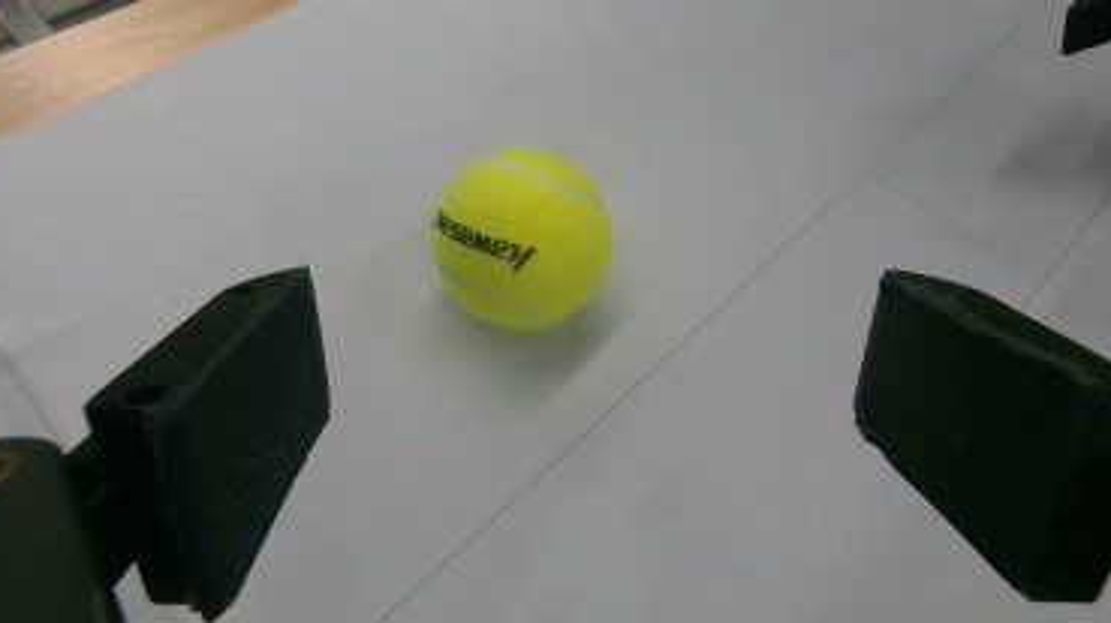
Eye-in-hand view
200 mm of clearance, enough for the ball? Answer: yes
what depth is the ball at
Reply in plain English. Answer: 214 mm, roughly.
